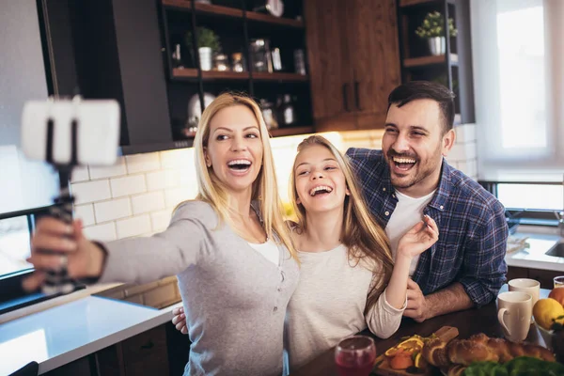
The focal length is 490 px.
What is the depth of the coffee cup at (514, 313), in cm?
122.9
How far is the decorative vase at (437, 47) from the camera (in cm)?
289.5
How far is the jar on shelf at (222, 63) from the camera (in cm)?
269.5
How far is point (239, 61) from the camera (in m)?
2.814
